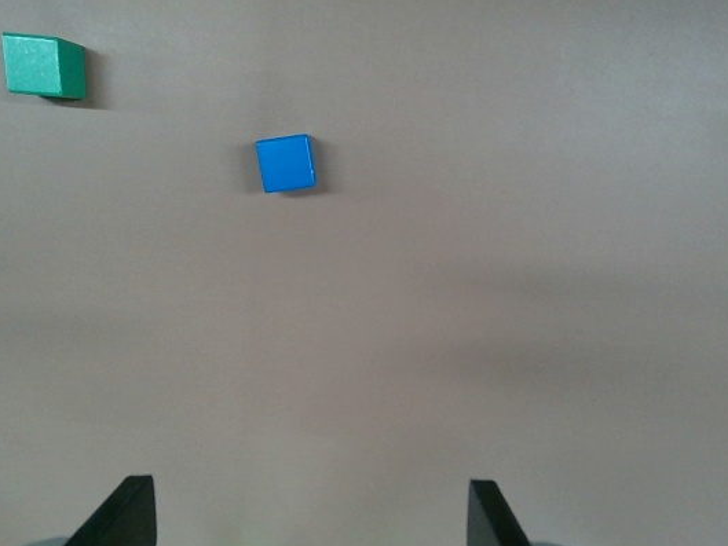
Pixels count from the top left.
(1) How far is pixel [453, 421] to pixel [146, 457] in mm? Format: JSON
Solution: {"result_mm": 377}
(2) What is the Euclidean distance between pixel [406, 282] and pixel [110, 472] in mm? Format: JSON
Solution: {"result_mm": 431}
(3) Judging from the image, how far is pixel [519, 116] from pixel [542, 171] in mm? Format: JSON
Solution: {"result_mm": 64}
